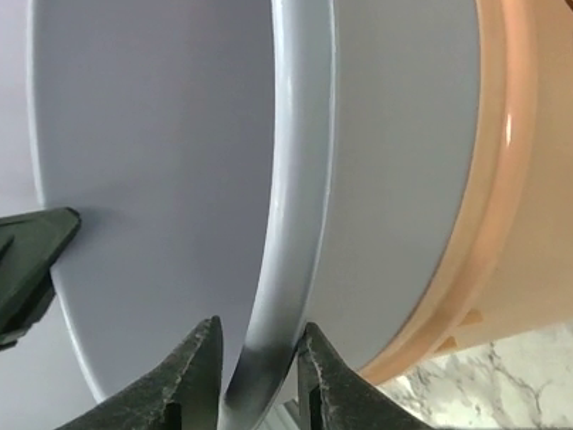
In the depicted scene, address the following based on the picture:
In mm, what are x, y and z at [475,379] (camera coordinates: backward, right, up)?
(-444, 154, -134)

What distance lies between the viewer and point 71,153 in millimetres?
299

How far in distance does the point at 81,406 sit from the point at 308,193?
622mm

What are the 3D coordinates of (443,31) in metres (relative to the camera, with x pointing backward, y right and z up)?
(-0.147, 0.040, 0.047)

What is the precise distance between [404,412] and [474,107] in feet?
0.326

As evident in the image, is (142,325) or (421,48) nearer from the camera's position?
(421,48)

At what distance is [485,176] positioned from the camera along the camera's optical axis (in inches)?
6.39

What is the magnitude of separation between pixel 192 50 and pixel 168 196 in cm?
7.8

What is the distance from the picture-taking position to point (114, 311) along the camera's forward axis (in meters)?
0.271

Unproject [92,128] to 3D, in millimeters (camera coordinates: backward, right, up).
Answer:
(-301, -104, 46)

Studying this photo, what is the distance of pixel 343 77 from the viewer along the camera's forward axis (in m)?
0.125

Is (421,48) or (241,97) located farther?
(241,97)

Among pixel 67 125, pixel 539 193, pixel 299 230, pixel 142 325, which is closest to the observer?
pixel 299 230

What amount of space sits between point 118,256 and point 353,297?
0.176 m

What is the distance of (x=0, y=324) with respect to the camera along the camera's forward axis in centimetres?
27.9

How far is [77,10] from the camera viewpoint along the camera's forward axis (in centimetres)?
27.8

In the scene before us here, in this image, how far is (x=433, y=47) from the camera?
0.145 m

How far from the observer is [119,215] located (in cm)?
29.9

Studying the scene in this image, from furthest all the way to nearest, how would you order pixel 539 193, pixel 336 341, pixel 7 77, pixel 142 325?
pixel 7 77
pixel 142 325
pixel 539 193
pixel 336 341

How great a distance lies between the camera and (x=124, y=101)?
303 mm

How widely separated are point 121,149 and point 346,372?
23.6cm

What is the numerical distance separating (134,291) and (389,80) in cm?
18.8

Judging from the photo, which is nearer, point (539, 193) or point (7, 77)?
point (539, 193)
